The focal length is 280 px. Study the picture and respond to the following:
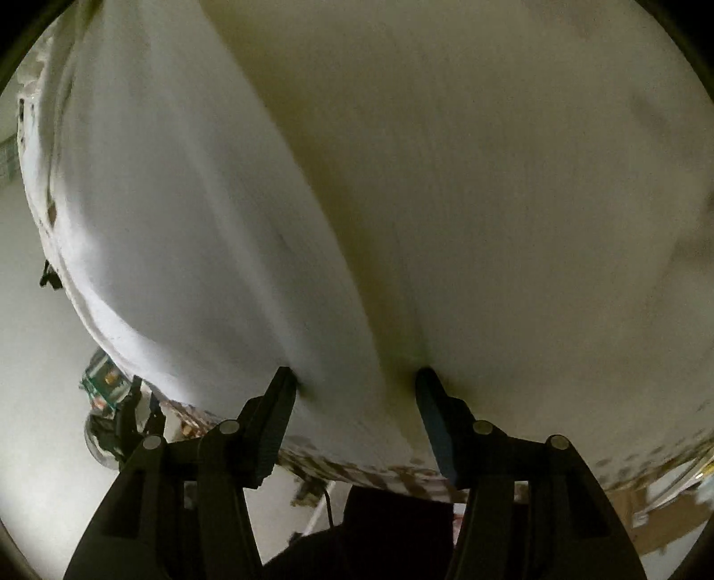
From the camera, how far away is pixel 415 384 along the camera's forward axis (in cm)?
11.1

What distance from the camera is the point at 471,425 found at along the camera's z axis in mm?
78

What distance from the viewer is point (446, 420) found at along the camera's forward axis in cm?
8.3
